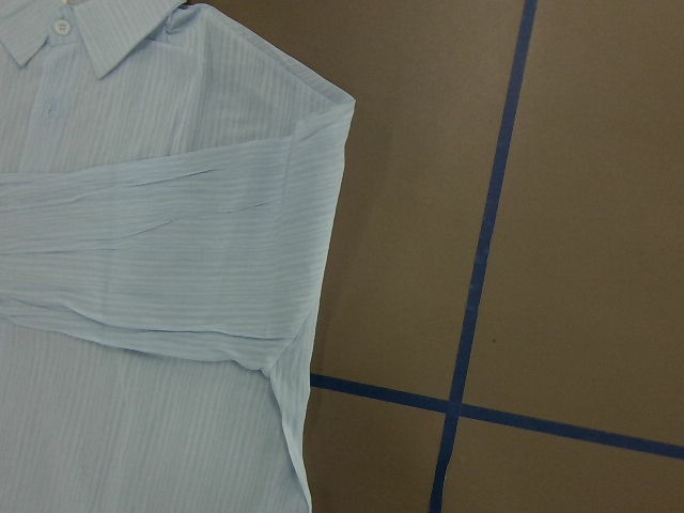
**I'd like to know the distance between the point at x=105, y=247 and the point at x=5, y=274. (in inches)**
~3.2 in

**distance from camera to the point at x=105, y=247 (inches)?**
~15.4 in

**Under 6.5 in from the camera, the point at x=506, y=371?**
Nope

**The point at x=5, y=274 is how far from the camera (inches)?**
~15.4 in

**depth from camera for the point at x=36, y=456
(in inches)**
~15.0 in

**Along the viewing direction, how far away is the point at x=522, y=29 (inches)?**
~15.7 in

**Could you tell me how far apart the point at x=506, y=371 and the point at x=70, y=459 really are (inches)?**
~13.5 in

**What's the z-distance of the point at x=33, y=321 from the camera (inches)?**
~15.3 in

